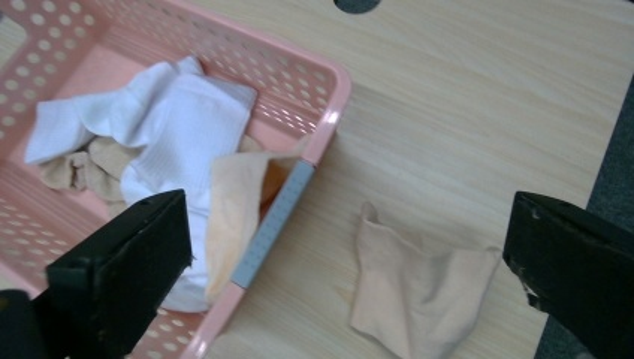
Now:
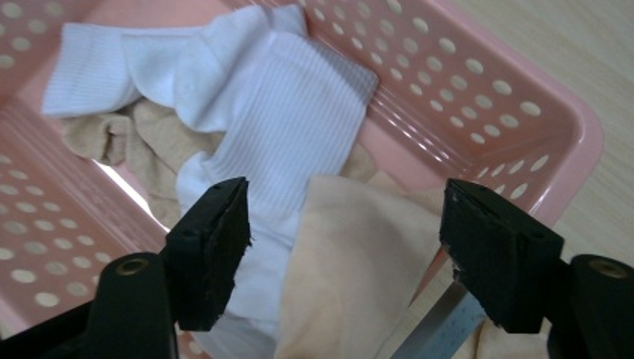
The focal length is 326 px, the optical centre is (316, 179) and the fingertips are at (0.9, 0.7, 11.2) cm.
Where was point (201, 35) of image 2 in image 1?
[126, 87]
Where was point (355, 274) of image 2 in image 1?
[249, 218]
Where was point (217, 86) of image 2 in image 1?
[139, 115]
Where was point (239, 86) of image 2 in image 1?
[157, 113]
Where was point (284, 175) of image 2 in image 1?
[196, 166]
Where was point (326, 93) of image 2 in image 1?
[217, 106]
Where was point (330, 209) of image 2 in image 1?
[225, 177]
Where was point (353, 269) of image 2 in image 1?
[248, 216]
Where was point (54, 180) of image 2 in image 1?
[38, 211]
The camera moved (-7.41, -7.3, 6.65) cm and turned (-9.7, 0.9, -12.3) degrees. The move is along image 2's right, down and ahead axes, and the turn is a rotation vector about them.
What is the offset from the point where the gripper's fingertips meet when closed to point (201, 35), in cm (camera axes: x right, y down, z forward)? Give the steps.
Match in image 1: (126, 87)
Lens distortion: small
Corrected for the turn = (126, 87) rotated by (9.7, -0.9, 12.3) degrees = (136, -21)
Shift in x = 136 − 201 = -65 px
Pixels from centre = 136 − 316 = -180 px
Depth = (focal length × move right − pixels from centre × move ahead) / shift = (326 × (-7.41) − (-180) × 6.65) / (-65) = (-2415.66 − (-1197)) / (-65) = -1218.66 / (-65) = 18.7 cm
Right of the camera = (x − centre x) × depth / focal length = (201 − 316) × 18.7 / 326 = -6.6 cm
Down from the camera = (y − centre y) × depth / focal length = (35 − 179) × 18.7 / 326 = -8.3 cm
From the fingertips = (right, down, depth) − fingertips = (-6.6, -8.3, 18.7) − (0.9, 0.7, 11.2) = (-7.5, -9.0, 7.5) cm
Between the fingers? no
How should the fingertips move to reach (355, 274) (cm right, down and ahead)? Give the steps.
Match in image 1: (249, 218)
Lens distortion: small
Corrected for the turn = (249, 218) rotated by (9.7, -0.9, 12.3) degrees = (243, 147)
Shift in y = 147 − 274 = -127 px
Pixels from centre = 147 − 179 = -32 px
Depth = (focal length × move down − pixels from centre × move ahead) / shift = (326 × (-7.3) − (-32) × 6.65) / (-127) = (-2379.8 − (-212.8)) / (-127) = -2167 / (-127) = 17.1 cm
Right of the camera = (x − centre x) × depth / focal length = (355 − 316) × 17.1 / 326 = 2.0 cm
Down from the camera = (y − centre y) × depth / focal length = (274 − 179) × 17.1 / 326 = 5.0 cm
From the fingertips = (right, down, depth) − fingertips = (2.0, 5.0, 17.1) − (0.9, 0.7, 11.2) = (1.1, 4.3, 5.9) cm
Between the fingers? no
